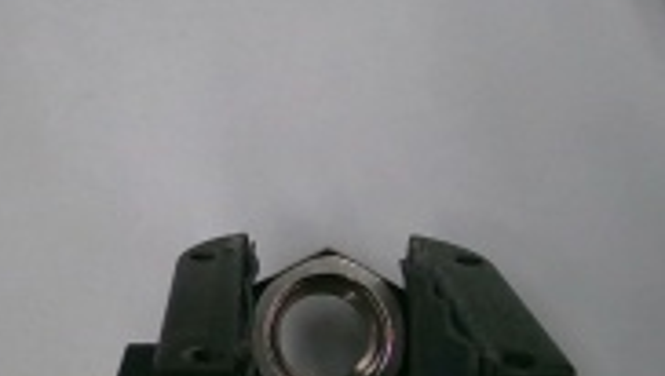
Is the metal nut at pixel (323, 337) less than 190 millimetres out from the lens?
Yes.
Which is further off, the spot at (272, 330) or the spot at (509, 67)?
The spot at (509, 67).
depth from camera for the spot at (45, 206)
128 millimetres.
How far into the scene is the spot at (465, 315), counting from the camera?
80 millimetres.
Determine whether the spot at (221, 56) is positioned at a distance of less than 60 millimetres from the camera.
No.
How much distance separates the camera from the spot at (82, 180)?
129 millimetres.
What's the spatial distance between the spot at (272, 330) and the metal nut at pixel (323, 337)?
12 millimetres.
